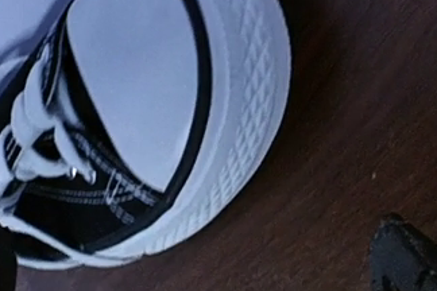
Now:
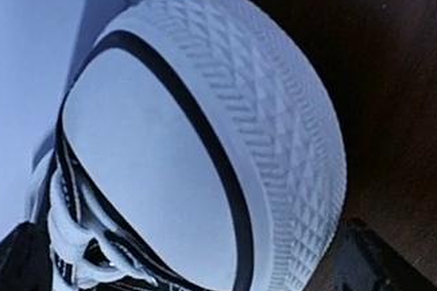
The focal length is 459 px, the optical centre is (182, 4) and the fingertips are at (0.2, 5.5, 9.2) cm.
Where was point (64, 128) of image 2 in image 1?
[67, 21]
